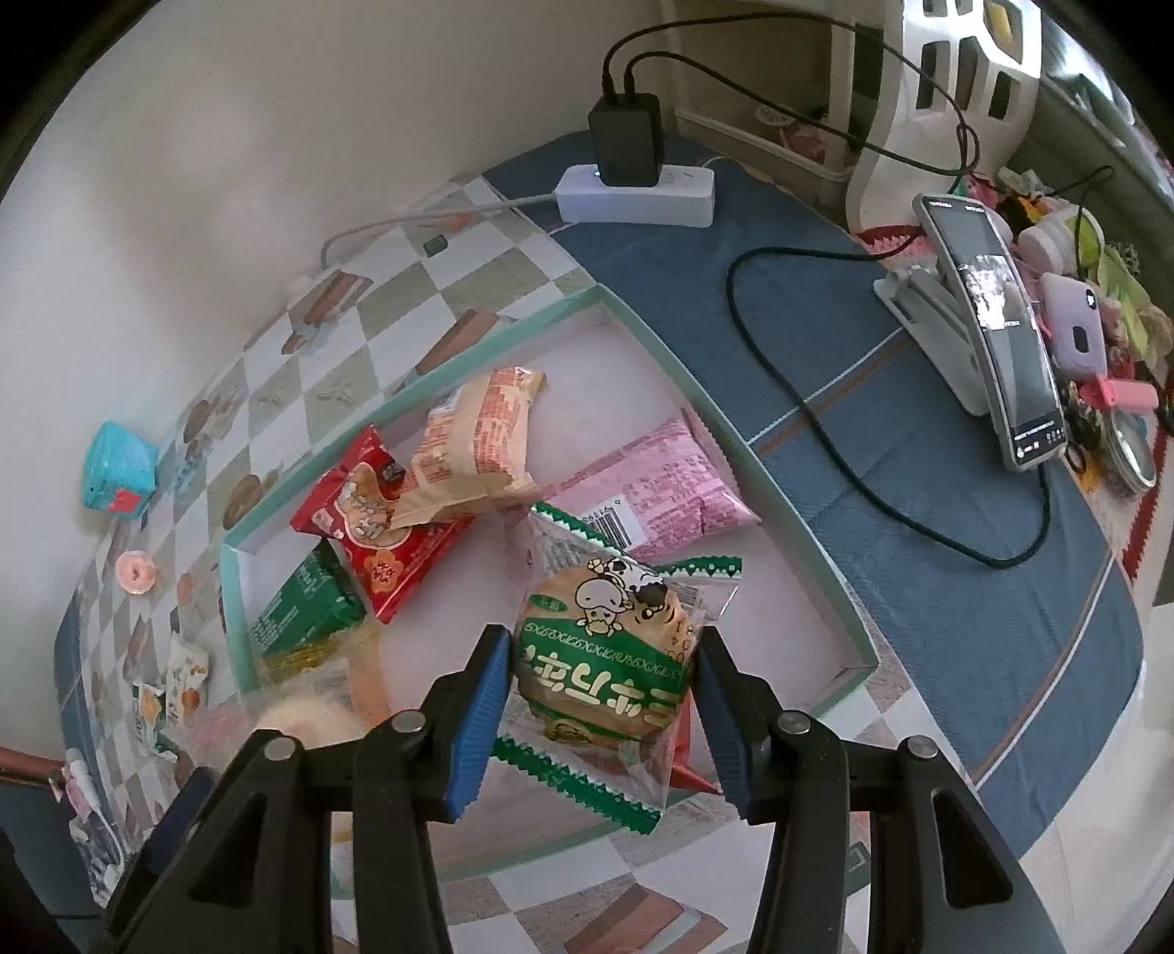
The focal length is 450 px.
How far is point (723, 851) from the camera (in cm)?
15.0
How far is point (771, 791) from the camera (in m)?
0.063
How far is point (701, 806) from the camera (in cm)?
16.0
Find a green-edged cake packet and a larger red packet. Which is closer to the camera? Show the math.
Green-edged cake packet: pixel (605, 634), depth ≈ 10.9 cm
Larger red packet: pixel (348, 508), depth ≈ 18.4 cm
Compare the depths: 10.9 < 18.4
Closer: green-edged cake packet
